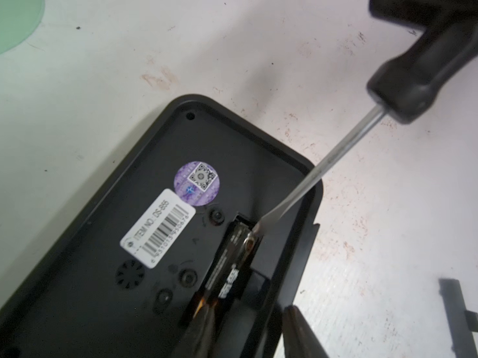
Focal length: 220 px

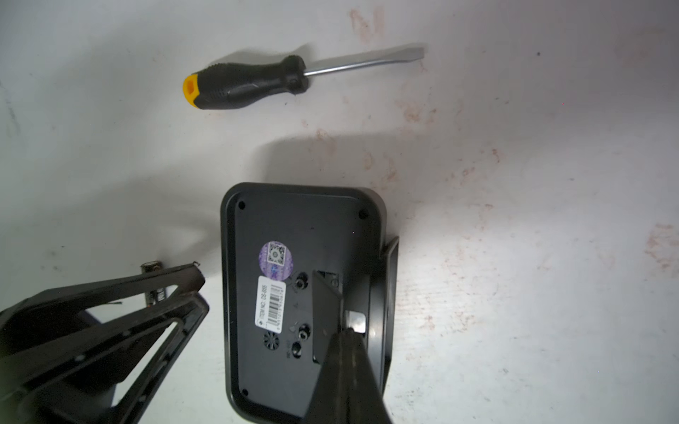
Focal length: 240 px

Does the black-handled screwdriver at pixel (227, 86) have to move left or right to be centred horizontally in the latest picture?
right
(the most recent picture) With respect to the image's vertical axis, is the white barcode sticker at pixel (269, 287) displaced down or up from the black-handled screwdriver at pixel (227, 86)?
down
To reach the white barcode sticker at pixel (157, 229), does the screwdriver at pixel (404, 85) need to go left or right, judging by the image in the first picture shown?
left
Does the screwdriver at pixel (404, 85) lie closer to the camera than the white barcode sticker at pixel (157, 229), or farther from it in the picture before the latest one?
closer
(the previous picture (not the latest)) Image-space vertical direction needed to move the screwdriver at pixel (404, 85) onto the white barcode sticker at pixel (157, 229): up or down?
down
